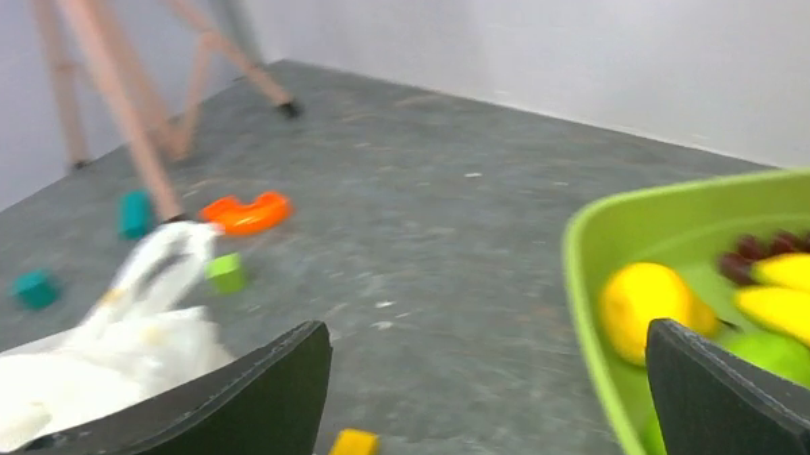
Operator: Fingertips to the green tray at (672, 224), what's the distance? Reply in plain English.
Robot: The Euclidean distance from the gripper fingertips to the green tray is 367 mm.
